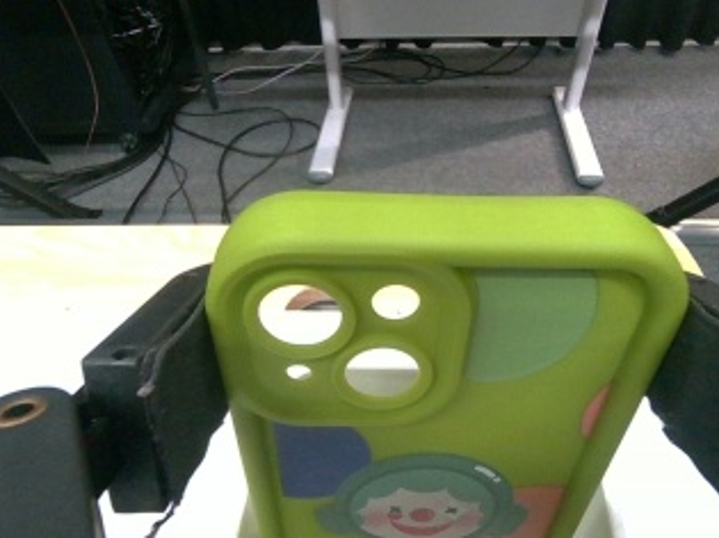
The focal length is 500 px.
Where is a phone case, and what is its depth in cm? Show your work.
Position in the image: (446, 327)
Endpoints: (220, 364), (656, 364)
Apparent size = 656 − 220 = 436 px
True size ≈ 7.1 cm
Depth = focal length × true size / apparent size = 500 × 7.1 / 436 = 8.1 cm
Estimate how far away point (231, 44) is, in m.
2.025
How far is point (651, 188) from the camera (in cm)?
139.9
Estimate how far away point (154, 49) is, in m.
1.553
